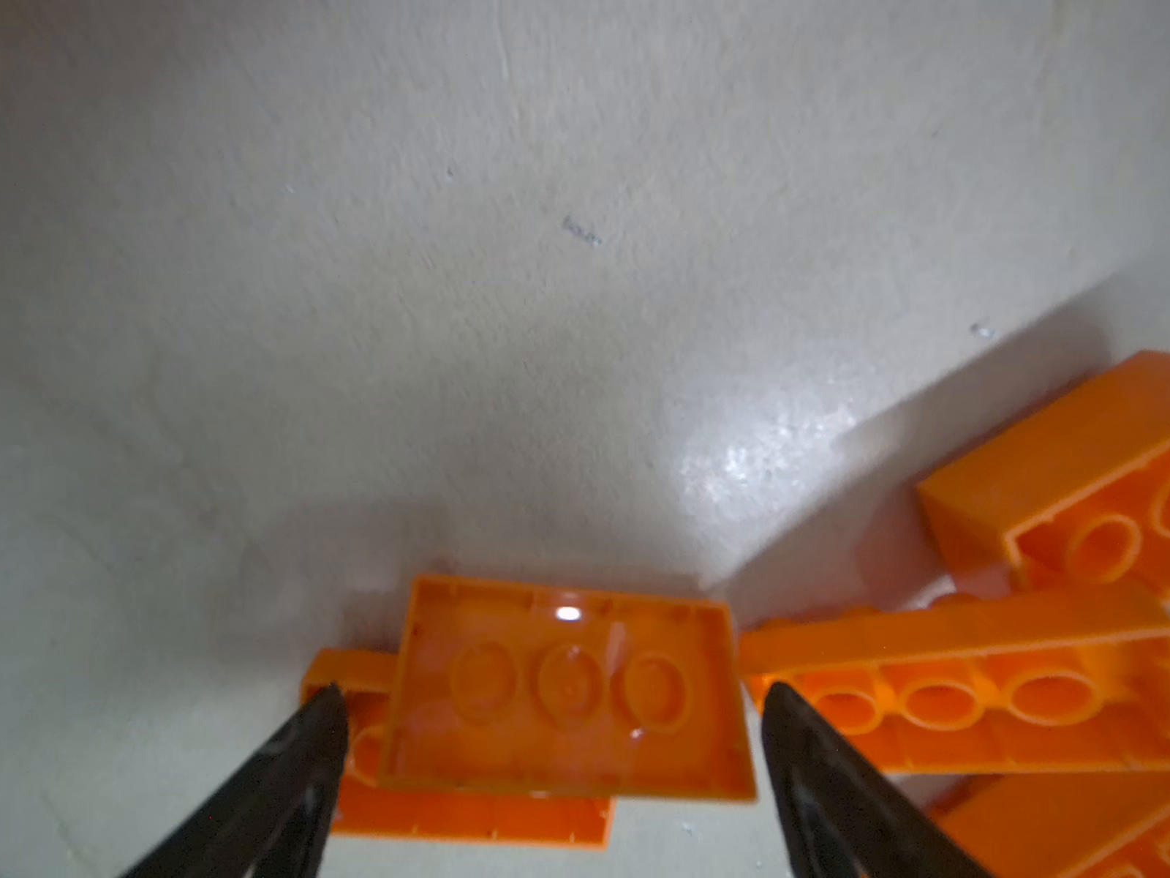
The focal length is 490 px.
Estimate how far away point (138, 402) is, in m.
0.088
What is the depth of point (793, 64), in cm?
8.1
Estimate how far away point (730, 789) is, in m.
0.081
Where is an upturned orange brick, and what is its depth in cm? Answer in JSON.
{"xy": [567, 696], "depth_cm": 8.8}
